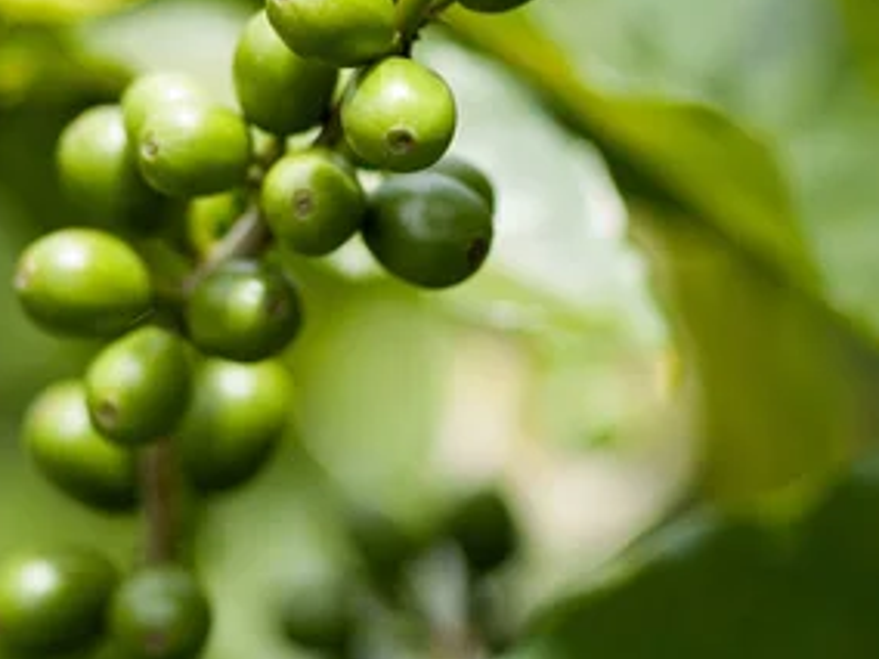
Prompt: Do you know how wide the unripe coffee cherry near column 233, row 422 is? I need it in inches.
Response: 0.4

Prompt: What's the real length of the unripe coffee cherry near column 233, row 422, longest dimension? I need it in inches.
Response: 0.7

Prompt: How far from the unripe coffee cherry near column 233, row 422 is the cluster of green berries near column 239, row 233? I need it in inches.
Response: 1.1

